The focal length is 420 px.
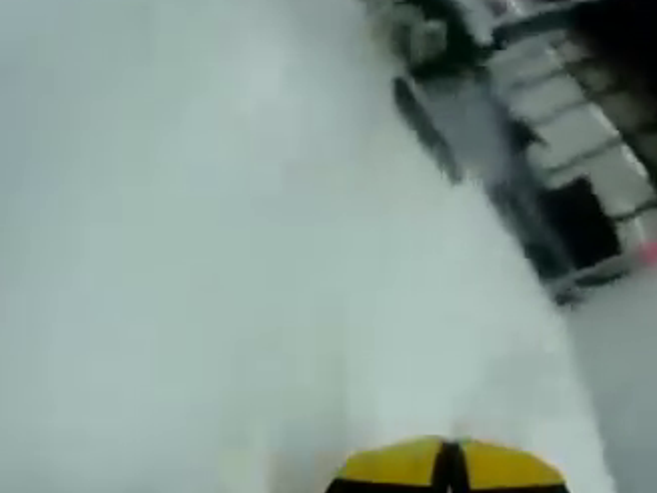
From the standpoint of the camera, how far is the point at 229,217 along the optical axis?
19.0cm

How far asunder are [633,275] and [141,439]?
291.1cm

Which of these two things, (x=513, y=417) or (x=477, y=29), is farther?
(x=477, y=29)

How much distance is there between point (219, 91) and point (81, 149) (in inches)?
3.87

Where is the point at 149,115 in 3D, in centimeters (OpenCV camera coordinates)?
(-8.1, -5.5, 16.8)

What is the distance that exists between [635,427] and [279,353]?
2627mm

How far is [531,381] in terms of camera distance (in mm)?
486

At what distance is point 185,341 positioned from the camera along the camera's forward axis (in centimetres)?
14.5

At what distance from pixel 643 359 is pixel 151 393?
275.4 centimetres

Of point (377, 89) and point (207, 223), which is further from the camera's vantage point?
point (377, 89)

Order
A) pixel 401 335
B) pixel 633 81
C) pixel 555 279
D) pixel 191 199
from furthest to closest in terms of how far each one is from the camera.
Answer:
pixel 633 81, pixel 555 279, pixel 401 335, pixel 191 199

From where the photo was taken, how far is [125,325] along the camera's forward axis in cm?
12.8

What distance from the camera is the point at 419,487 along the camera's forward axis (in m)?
0.079

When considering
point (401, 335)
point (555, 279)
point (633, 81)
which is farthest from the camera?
point (633, 81)

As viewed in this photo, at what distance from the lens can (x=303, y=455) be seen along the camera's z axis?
0.163 meters

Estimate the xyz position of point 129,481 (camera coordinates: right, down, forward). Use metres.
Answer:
(-0.064, 0.068, 0.104)

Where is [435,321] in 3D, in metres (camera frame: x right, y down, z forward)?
(0.083, 0.060, 0.326)

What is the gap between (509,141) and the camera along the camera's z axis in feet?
7.018

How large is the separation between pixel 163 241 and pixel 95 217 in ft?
0.098

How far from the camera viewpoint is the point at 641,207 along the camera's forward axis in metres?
3.076

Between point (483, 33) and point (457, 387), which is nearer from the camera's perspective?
point (457, 387)

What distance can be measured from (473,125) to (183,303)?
234.8cm

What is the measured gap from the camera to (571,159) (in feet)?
12.476
